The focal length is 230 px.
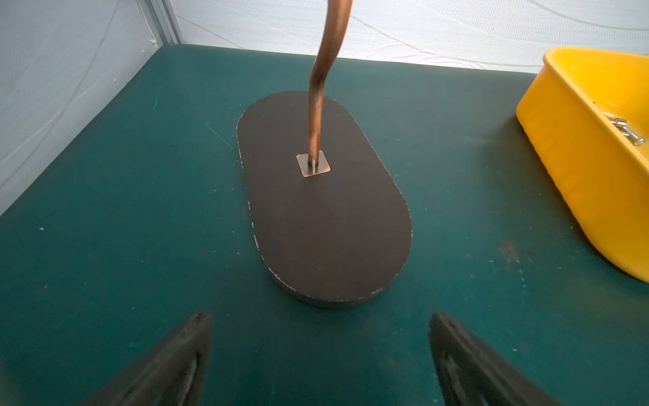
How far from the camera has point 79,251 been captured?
162mm

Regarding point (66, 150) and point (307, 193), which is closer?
point (307, 193)

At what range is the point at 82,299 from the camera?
145 mm

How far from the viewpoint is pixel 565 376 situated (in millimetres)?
134

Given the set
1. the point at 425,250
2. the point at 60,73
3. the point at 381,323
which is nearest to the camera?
the point at 381,323

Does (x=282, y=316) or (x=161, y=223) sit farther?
(x=161, y=223)

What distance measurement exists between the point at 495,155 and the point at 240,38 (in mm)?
385

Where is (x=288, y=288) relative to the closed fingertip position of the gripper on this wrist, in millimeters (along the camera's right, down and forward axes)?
(-21, 4, 49)

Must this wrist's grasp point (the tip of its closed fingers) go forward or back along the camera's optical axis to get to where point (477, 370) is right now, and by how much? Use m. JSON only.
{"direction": "back", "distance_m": 0.025}

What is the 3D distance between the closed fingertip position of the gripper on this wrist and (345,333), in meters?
0.054

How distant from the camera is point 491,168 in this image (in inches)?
8.98

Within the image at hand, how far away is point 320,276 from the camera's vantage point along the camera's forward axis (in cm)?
14.7

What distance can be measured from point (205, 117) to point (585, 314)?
35.4cm

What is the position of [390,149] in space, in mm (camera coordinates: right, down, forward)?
(71, -47, 234)

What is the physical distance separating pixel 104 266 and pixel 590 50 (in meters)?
0.486

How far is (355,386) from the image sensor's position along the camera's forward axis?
12.6 centimetres

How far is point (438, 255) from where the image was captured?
0.172 m

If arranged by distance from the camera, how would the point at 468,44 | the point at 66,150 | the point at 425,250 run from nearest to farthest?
the point at 425,250
the point at 66,150
the point at 468,44

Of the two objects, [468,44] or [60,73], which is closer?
[60,73]

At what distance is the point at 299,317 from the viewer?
0.145 meters

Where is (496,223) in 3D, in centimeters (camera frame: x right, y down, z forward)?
(14.7, 2.1, 19.1)

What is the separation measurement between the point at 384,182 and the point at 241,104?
0.606 feet

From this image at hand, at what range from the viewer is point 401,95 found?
0.961 ft

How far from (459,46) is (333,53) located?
13.85 inches

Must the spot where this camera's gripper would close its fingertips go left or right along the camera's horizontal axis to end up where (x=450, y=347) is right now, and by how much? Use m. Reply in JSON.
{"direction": "right", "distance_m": 0.047}

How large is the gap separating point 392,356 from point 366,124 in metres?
0.204

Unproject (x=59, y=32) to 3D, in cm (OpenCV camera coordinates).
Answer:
(-28.8, -16.9, 24.8)
